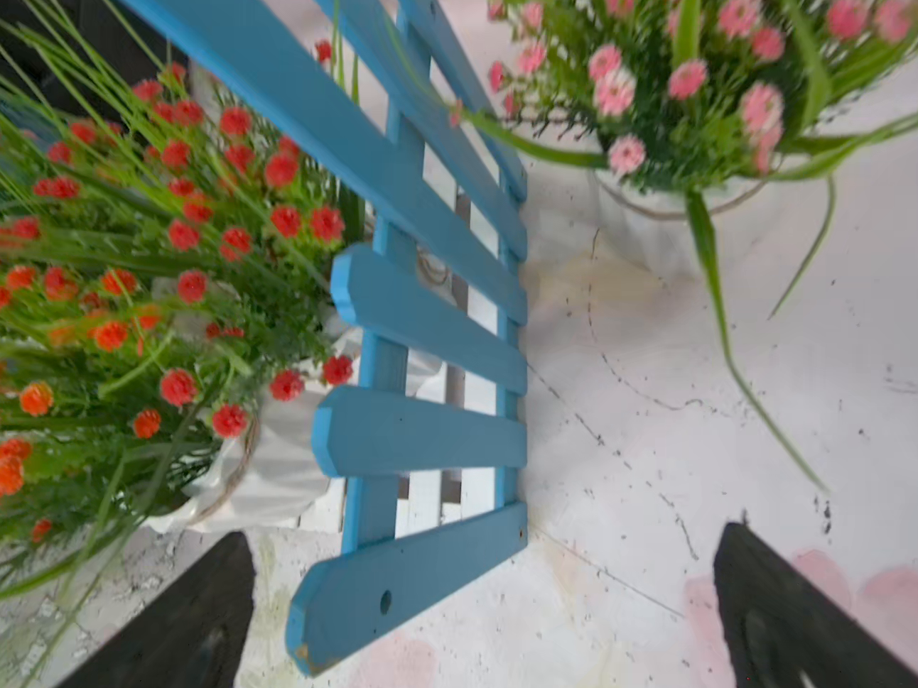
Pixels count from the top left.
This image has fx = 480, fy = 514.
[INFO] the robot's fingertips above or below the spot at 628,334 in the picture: below
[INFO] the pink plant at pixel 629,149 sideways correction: right 4.5 centimetres
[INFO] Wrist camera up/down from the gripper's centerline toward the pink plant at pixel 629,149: up
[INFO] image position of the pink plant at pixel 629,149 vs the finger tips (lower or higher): higher
